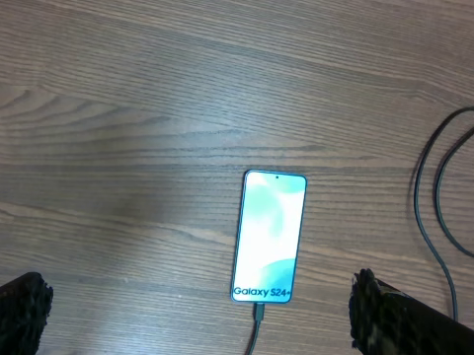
**Question:** Would a move to the left bring the gripper in line with the phone at column 275, row 190?
**Answer:** no

**Question:** How much reach is still needed along the approach axis to get level with the phone at column 275, row 190?
**Answer:** 10.2 inches

